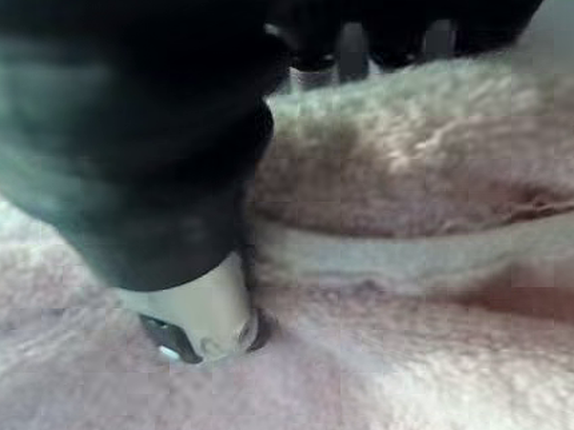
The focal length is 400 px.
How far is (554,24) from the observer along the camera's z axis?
4.87 inches

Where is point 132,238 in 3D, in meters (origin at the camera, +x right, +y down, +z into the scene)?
(-0.025, 0.004, 0.068)

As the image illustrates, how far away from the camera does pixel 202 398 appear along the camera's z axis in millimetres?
102

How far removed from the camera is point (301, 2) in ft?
0.214

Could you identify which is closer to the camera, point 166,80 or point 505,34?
point 166,80

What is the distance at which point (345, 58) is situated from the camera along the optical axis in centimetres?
9.4

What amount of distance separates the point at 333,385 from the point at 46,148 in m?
0.077

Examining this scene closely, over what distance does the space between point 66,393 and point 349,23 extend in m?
0.108

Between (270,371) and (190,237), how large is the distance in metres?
0.046

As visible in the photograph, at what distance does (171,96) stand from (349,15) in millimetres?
47

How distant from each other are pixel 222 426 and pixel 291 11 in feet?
0.307

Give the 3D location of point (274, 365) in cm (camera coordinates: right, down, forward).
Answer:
(-0.3, 3.7, 9.9)

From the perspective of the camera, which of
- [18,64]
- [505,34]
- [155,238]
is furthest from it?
[505,34]

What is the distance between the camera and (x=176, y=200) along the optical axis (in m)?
0.065

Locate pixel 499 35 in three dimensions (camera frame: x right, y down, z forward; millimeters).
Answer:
(49, -42, 91)

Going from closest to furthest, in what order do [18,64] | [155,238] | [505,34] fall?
[18,64]
[155,238]
[505,34]

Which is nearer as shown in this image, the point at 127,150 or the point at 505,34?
the point at 127,150

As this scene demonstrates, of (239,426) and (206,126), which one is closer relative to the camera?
(206,126)

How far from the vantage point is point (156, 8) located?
1.82 inches

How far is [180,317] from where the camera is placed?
0.079 metres

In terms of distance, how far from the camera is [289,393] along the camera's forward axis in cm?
9.8

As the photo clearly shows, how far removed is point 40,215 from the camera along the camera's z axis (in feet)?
0.217
